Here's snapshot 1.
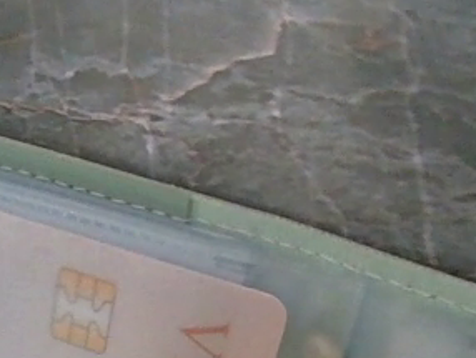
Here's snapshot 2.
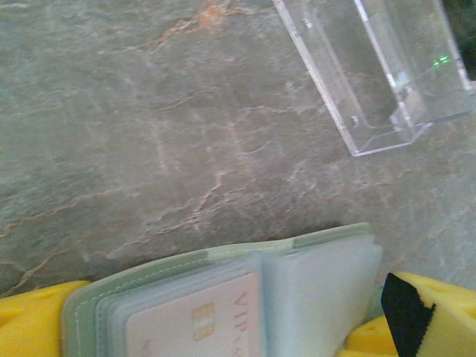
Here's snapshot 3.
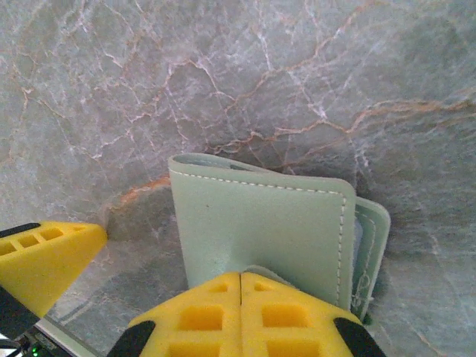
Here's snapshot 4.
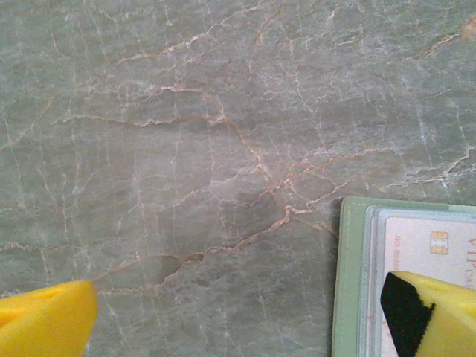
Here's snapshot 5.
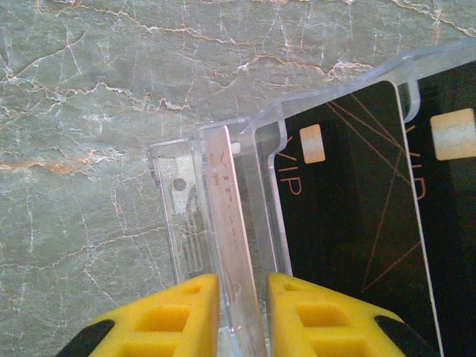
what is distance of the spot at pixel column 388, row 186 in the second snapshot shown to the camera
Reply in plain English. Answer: Roughly 7.6 inches.
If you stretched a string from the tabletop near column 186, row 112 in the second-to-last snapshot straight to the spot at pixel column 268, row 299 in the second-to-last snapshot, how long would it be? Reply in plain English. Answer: 4.6 inches or so.
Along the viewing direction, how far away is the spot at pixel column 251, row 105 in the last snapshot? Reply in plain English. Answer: About 6.2 inches.
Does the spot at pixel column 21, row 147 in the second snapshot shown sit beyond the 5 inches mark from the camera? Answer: no
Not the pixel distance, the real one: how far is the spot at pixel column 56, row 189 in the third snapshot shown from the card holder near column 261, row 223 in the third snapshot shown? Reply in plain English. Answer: Just about 7.3 inches.
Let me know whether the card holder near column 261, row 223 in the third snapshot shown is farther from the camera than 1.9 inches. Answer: yes
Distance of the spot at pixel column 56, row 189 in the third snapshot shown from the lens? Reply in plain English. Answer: 8.3 inches.
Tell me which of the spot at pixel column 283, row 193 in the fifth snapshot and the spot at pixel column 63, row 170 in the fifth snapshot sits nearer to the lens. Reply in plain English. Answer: That's the spot at pixel column 283, row 193 in the fifth snapshot.
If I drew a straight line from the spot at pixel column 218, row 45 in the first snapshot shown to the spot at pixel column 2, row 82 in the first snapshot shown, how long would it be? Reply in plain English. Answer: roughly 1.4 inches
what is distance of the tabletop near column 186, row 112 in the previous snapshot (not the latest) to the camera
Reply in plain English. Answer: 6.8 inches or so.
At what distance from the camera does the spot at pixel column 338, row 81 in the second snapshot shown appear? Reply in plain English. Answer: Somewhere near 6.8 inches.
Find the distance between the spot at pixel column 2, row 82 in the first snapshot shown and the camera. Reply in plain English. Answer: About 3.9 inches from the camera.
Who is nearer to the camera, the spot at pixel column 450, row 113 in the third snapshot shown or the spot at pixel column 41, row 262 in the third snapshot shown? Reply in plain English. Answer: The closer one is the spot at pixel column 450, row 113 in the third snapshot shown.
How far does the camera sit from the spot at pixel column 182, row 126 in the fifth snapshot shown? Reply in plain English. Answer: 6.1 inches, roughly.
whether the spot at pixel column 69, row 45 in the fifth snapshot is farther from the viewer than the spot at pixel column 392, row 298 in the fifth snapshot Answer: yes
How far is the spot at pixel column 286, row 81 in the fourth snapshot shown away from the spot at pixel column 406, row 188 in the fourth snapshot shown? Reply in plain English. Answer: About 3.6 inches, straight-line.
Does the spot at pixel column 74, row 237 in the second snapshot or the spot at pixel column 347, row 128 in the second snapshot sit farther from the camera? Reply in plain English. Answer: The spot at pixel column 347, row 128 in the second snapshot, it's more distant.
